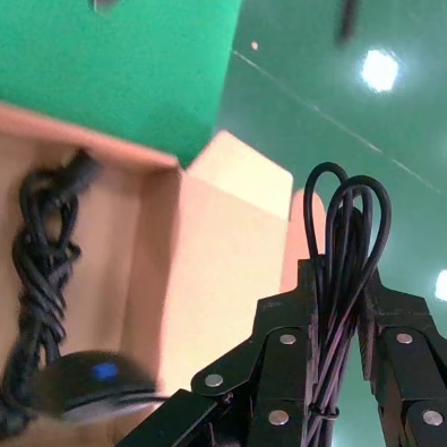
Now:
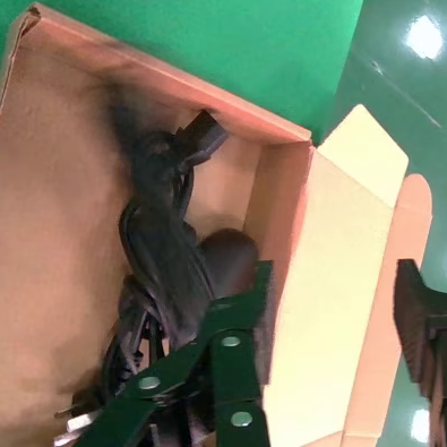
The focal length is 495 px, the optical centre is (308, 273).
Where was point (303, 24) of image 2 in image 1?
[175, 70]
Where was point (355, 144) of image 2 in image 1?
[228, 166]
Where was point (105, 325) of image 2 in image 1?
[5, 337]
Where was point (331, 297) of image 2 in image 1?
[230, 303]
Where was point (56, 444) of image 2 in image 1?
out of view
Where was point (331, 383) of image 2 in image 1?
hidden
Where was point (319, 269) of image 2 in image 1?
[214, 279]
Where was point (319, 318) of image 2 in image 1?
[220, 323]
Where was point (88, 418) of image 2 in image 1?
out of view
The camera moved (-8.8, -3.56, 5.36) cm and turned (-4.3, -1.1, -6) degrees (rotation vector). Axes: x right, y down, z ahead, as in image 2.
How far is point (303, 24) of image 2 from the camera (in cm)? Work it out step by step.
Same point in image 1: (175, 70)
Lens distortion: small
Without the rotation = (175, 70) rotated by (4.3, 1.1, 6) degrees = (205, 13)
Disparity in x = 205 - 303 = -98 px
Pixels from centre = 205 - 308 = -103 px
Depth = (focal length * move right - pixels from centre * move ahead) / disparity = (495 * (-8.8) - (-103) * 5.36) / (-98) = (-4356 - (-552.08)) / (-98) = -3803.92 / (-98) = 38.8 cm
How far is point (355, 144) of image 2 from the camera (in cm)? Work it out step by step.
Same point in image 1: (228, 166)
Lens distortion: small
Without the rotation = (228, 166) rotated by (4.3, 1.1, 6) degrees = (250, 119)
Disparity in x = 250 - 355 = -105 px
Pixels from centre = 250 - 308 = -58 px
Depth = (focal length * move right - pixels from centre * move ahead) / disparity = (495 * (-8.8) - (-58) * 5.36) / (-105) = (-4356 - (-310.88)) / (-105) = -4045.12 / (-105) = 38.5 cm
